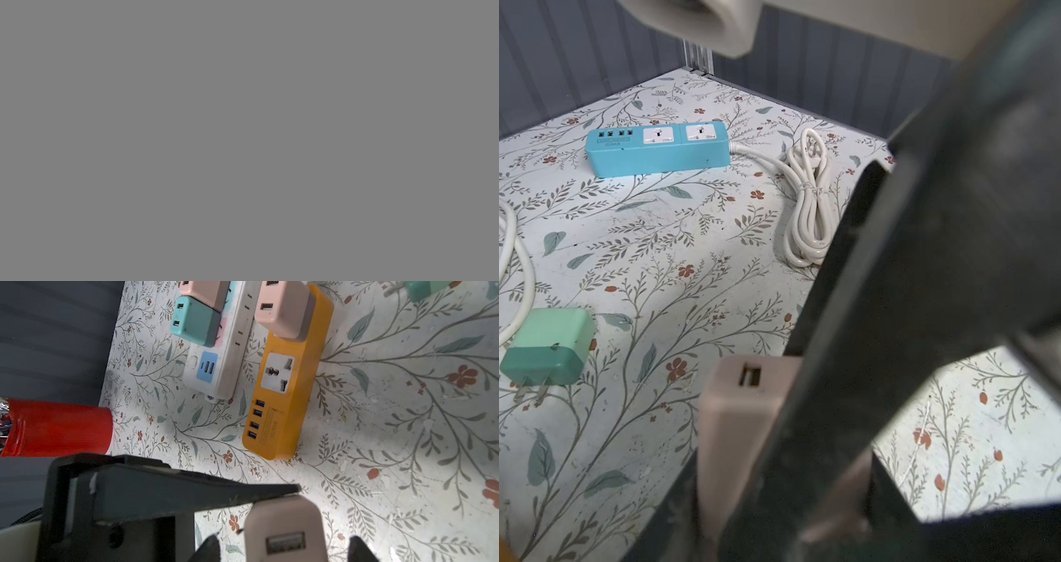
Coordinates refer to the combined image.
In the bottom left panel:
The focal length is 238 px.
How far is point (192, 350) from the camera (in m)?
0.32
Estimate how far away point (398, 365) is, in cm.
19.8
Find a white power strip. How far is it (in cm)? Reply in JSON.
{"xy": [246, 298], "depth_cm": 28.5}
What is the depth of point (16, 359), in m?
0.49
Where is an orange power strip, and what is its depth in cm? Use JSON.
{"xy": [287, 390], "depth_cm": 22.4}
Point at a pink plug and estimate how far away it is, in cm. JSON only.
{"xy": [283, 303], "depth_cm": 18.1}
